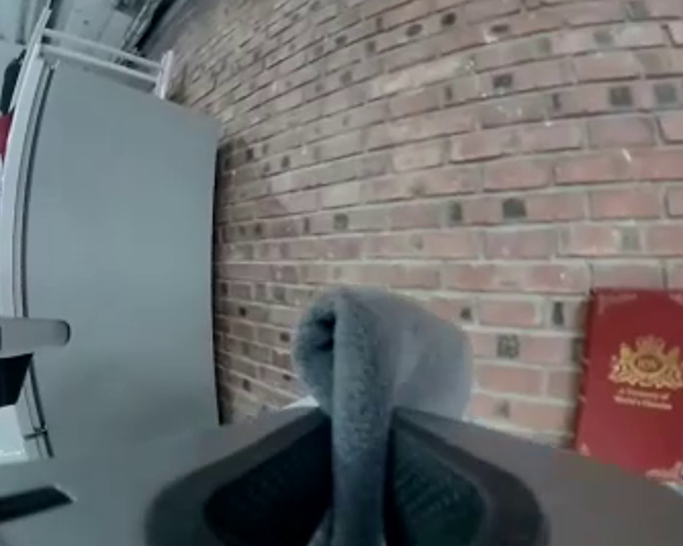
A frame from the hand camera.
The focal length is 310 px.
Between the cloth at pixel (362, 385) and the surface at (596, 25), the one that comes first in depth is the cloth at pixel (362, 385).
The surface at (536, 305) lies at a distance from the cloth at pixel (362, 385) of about 48.4 centimetres.
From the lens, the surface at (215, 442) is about 7.8 centimetres away.
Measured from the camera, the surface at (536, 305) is 45.9 centimetres away.
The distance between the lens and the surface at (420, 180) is 57.4 centimetres.
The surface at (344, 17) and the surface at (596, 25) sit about 60.4 centimetres from each other.
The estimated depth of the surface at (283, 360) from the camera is 82.0 centimetres.
